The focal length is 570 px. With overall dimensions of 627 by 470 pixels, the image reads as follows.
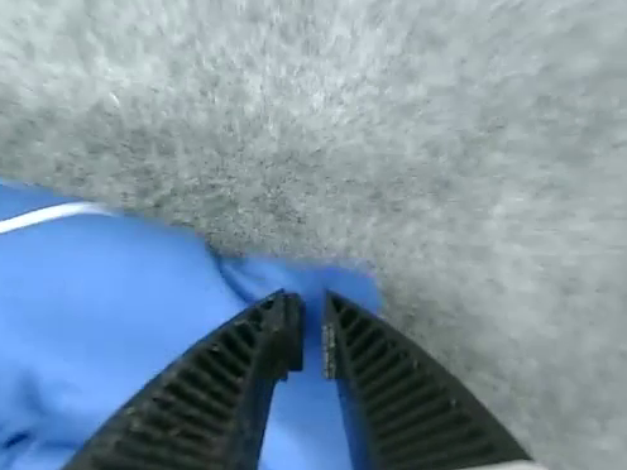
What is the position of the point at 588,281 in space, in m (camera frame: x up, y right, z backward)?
(-0.016, 0.093, -0.191)

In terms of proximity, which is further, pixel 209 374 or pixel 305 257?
pixel 305 257

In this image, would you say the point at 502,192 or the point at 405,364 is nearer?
the point at 405,364

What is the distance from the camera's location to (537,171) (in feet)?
0.59

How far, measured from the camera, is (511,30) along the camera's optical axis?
0.17 meters

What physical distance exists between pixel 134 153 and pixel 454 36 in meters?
0.10

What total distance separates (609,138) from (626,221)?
1.14 inches

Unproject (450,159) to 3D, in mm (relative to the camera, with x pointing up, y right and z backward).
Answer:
(24, 43, -180)

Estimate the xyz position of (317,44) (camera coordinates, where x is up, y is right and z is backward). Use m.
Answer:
(0.057, 0.001, -0.171)

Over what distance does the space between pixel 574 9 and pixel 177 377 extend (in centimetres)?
14.9

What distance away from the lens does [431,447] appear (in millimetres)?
87

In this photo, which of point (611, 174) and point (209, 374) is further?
point (611, 174)

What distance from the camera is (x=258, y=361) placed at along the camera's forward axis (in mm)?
109

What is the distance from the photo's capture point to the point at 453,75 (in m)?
0.17

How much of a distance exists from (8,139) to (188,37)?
6.5 cm

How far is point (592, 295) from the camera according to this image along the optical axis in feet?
0.63

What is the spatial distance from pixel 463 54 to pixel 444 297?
79 millimetres

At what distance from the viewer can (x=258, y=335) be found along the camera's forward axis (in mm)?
116

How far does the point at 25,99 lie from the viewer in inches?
7.00

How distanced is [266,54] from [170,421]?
0.12m

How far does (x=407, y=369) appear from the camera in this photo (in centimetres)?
10.5
